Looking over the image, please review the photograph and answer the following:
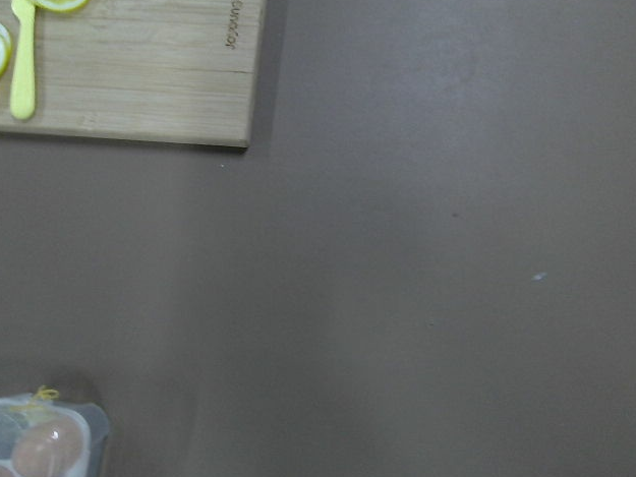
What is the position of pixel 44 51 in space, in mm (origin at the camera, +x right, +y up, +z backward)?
(-251, 172, -431)

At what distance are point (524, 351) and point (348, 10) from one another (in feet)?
1.12

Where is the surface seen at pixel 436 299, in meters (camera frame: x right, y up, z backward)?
(0.100, -0.052, -0.398)

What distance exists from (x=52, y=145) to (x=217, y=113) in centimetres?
16.2

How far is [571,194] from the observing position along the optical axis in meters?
0.40

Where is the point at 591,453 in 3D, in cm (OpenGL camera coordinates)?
(21.9, -17.2, -37.4)

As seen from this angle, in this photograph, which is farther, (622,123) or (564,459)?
(622,123)

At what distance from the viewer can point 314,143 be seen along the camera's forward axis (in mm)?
422

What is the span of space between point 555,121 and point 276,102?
248 millimetres

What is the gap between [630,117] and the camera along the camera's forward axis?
407 millimetres

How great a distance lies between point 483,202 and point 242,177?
21.3 centimetres

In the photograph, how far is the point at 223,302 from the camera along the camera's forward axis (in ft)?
1.34

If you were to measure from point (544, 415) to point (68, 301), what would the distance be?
0.41 meters

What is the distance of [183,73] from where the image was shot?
0.42 metres

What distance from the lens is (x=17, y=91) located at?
418 millimetres

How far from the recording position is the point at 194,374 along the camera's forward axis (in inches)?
15.85

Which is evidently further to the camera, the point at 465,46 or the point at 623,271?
the point at 465,46

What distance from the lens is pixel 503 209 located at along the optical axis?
1.325ft

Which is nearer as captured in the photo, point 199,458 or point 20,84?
point 199,458

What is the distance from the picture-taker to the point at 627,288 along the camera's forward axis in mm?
389

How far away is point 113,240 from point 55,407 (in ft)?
0.47
